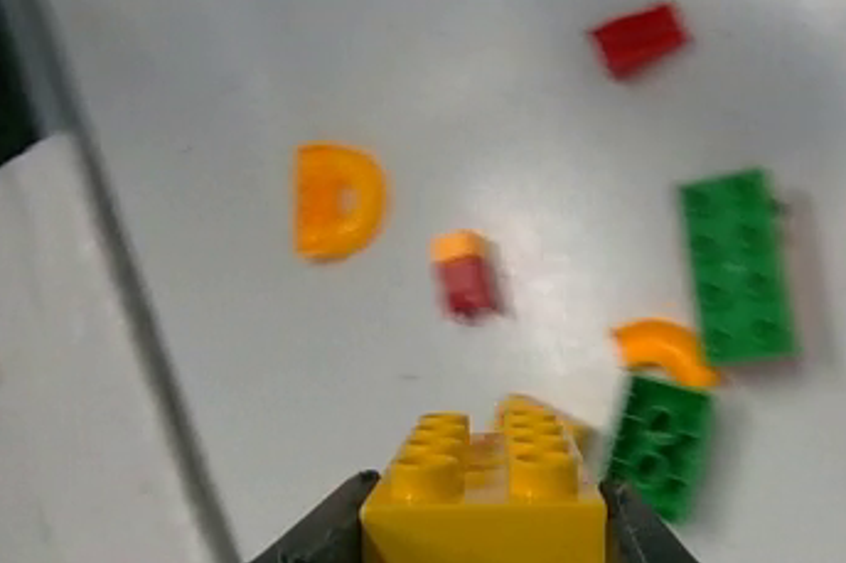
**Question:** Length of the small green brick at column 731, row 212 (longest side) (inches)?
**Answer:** approximately 2.4 in

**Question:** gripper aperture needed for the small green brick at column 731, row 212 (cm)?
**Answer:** approximately 3.0 cm

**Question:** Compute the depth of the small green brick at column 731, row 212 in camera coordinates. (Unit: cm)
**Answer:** approximately 32.2 cm

